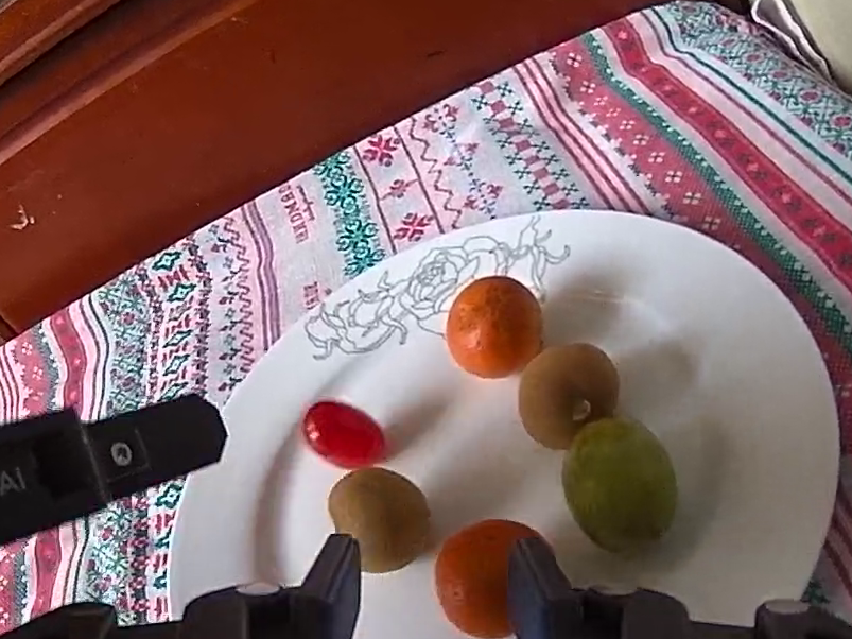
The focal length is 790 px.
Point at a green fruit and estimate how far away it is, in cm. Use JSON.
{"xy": [621, 484], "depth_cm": 17.9}
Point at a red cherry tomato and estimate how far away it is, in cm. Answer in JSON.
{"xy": [345, 427], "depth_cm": 24.5}
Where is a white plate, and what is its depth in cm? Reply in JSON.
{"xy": [703, 314], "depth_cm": 22.3}
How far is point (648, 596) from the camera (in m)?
0.095
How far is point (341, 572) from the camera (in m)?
0.123
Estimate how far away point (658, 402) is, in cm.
21.6
